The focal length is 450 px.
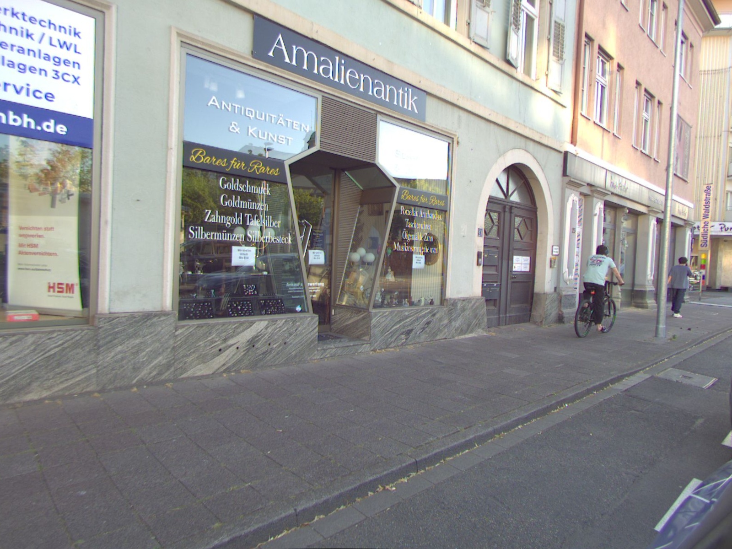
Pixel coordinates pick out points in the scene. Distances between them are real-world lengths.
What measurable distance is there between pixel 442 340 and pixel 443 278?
105 cm

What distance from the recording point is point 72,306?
455 cm

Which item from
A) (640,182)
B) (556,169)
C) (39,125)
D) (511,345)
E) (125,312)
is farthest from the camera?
(640,182)

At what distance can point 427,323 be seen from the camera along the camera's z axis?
7260mm

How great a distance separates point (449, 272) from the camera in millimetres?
7729

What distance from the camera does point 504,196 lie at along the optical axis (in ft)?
30.8

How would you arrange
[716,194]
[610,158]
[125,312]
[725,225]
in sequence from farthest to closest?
[716,194], [725,225], [610,158], [125,312]

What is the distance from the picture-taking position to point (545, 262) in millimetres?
10447

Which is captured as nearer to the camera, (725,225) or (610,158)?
(610,158)

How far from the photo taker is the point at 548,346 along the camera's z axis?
7.61m

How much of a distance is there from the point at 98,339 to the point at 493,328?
6.96m

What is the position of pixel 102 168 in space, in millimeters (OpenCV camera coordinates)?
(-2367, -915, 3941)

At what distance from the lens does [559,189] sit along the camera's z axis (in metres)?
10.5

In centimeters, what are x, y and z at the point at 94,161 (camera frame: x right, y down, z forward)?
(-243, -98, 393)

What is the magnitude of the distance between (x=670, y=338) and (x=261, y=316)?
8080 mm

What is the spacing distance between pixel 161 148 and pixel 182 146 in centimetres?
22

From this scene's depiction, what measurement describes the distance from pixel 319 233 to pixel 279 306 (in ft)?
5.47

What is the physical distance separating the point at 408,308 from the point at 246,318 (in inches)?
109

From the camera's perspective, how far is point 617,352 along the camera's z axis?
24.2 feet

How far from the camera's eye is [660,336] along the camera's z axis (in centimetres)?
924

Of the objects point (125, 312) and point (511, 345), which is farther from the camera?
point (511, 345)

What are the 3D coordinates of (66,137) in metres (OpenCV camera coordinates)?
(-2.57, -1.13, 3.74)

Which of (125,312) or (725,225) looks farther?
(725,225)
